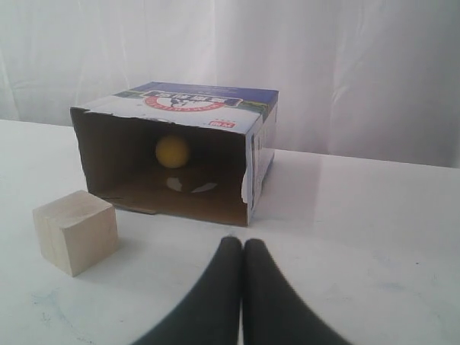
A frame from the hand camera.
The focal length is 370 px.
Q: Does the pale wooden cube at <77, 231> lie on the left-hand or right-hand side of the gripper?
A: left
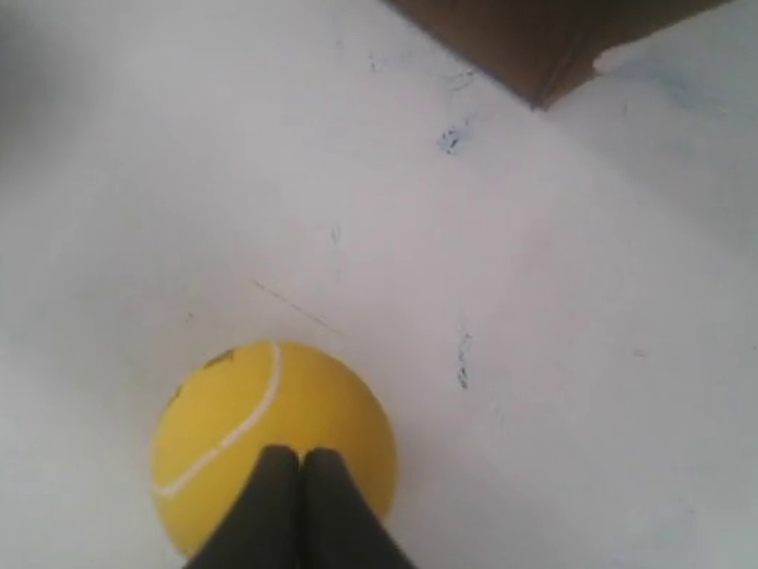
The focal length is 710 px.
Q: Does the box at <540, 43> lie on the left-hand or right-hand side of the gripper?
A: right
